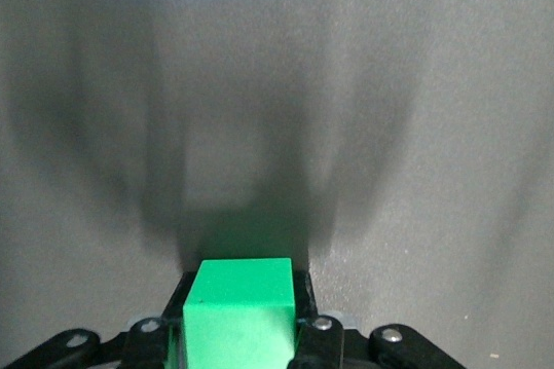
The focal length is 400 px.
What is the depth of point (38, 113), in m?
0.142
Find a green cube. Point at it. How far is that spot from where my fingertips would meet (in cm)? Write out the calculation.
Where the fingertips would meet: at (247, 312), depth ≈ 16.4 cm
Green cube: at (241, 327), depth ≈ 12.2 cm
Ahead = object depth − fingertip depth = 12.2 − 16.4 = -4.2 cm
Right of the fingertips ≈ 0.1 cm
Down from the fingertips ≈ -1.1 cm
Total distance = √(ahead² + right² + down²) = √((-4.2)² + 0.1² + (-1.1)²) = 4.3 cm
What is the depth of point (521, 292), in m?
0.160
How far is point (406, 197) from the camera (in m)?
0.149
